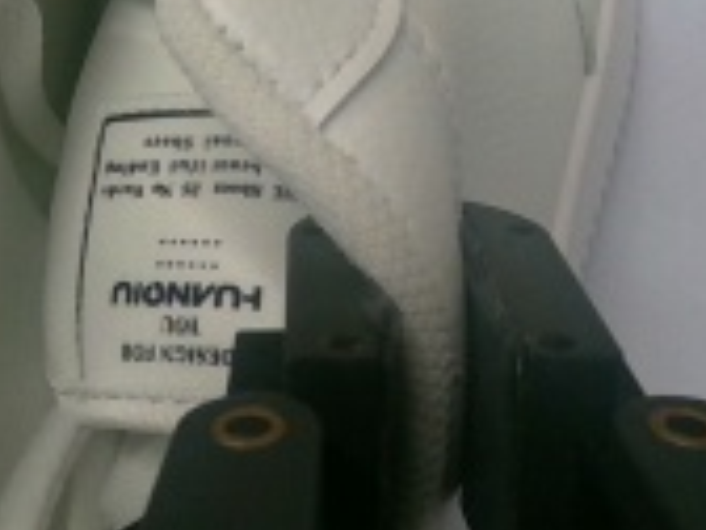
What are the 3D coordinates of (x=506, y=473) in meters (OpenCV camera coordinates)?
(0.013, 0.017, 0.077)

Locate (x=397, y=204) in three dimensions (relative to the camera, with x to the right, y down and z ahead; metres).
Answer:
(0.004, -0.006, 0.092)

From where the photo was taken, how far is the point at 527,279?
0.09m

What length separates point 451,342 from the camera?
0.294 ft

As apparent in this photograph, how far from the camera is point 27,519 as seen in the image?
139mm

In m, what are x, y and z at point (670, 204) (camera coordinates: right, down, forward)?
(0.063, -0.012, 0.182)

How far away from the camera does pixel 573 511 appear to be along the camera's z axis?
0.08m

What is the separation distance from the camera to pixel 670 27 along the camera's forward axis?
19.1 cm

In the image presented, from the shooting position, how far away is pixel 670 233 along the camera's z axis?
18.0 cm

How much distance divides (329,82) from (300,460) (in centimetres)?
4.4

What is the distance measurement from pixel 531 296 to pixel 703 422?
1.9 cm

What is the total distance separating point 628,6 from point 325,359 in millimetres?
141

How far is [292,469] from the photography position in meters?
0.07

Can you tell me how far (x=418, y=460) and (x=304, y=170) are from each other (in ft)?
0.10

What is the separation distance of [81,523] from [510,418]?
9.6 centimetres

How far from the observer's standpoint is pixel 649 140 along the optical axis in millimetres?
187

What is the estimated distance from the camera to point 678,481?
0.06 meters

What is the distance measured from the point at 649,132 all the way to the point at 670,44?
0.065ft
